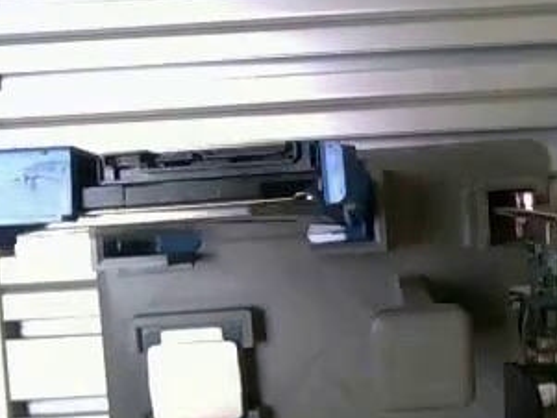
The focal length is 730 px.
Between the point at (63, 380) and the point at (541, 276), the lens is nearest to the point at (541, 276).
The estimated distance from the point at (63, 380) to the point at (348, 69) is 208 mm.
Relative to the camera, the point at (132, 293) sits at a depth of 362 mm.
As the crow flies, the point at (106, 252) to the point at (284, 28) is 137 mm.
distance from the point at (132, 293) to the point at (541, 276) is roughly 192 mm
The z-distance from the camera to the point at (106, 252) is 326 mm.
The photo places the point at (284, 28) at a depth of 367 mm.
